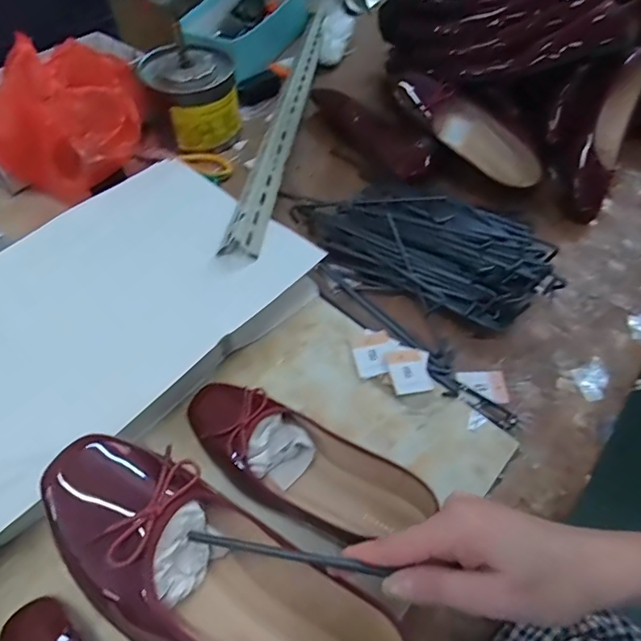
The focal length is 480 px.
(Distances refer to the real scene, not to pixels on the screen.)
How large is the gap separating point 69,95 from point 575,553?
0.672m

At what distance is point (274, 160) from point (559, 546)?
54.3cm

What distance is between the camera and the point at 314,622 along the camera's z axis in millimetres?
317

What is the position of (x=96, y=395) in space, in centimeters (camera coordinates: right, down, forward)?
(-22.6, 7.6, 48.1)

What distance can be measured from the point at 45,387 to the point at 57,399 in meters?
0.016

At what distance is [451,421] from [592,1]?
0.551m

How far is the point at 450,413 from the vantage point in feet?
1.661

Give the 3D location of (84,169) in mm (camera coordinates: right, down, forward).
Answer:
(-287, -183, 580)

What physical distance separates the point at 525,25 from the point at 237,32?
0.500m

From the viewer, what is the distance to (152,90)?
0.704 m

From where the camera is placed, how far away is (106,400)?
48.3 cm

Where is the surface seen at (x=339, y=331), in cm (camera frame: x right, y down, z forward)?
(2.2, 1.3, 55.7)

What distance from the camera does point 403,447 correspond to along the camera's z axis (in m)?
0.479

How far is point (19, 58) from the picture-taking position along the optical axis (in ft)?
1.791

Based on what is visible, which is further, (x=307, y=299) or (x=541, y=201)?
(x=541, y=201)

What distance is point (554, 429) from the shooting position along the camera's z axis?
20.02 inches

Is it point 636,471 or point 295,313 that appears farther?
point 636,471

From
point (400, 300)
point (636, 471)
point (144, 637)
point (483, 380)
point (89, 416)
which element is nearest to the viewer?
point (144, 637)

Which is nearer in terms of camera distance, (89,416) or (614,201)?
(89,416)

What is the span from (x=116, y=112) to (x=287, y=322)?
0.348 meters

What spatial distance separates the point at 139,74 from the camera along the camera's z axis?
0.698m

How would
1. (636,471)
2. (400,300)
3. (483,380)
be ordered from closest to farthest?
(483,380) → (400,300) → (636,471)

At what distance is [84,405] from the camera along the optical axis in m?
0.473
